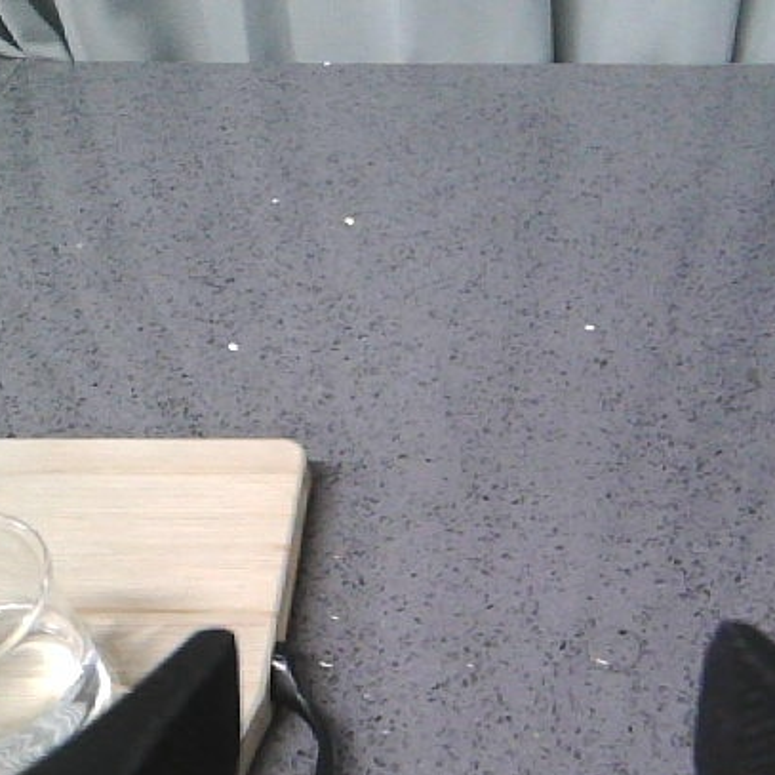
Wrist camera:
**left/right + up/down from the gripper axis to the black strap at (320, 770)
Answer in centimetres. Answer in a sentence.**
It's 4.4 cm left and 10.7 cm down.

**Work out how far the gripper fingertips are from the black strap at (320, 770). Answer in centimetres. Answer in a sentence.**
It's 16.1 cm.

